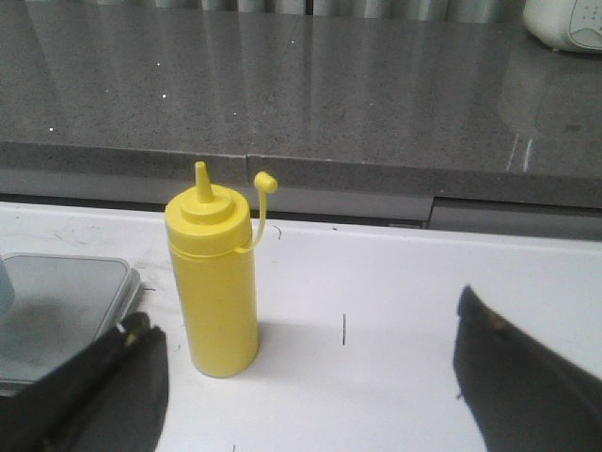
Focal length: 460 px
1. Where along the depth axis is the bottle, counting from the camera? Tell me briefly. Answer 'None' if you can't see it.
Estimated at 34.0 centimetres.
